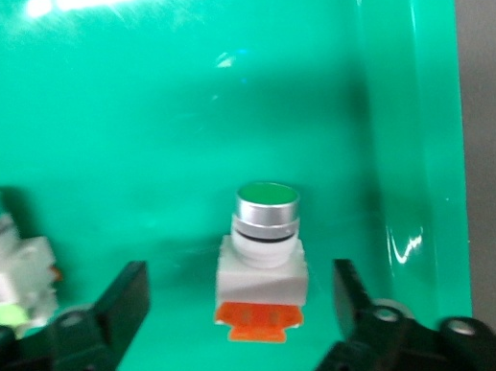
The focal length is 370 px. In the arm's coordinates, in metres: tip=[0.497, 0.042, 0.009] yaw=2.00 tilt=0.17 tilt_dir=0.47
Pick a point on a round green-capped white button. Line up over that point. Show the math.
Round green-capped white button: pixel (262, 250)
Spot straight below the gripper: (241, 289)
Error right in the picture ~ 0.010 m
Error up in the picture ~ 0.024 m
Picture right, in the arm's axes = (cos(yaw), sin(yaw)) = (cos(2.00), sin(2.00)) = (-0.416, 0.909)
Picture up, in the arm's axes = (-sin(yaw), cos(yaw)) = (-0.909, -0.416)
Move = error right * picture right + error up * picture up = 0.010 * (-0.416, 0.909) + 0.024 * (-0.909, -0.416) = (-0.026, -0.001) m
Target = tip + move = (0.497, 0.042) + (-0.026, -0.001) = (0.471, 0.041) m
Distance to move = sqrt((-0.026)**2 + (-0.001)**2) = 0.026 m
Lined up already (within 0.02 m)? 0.026 >= 0.02, so no
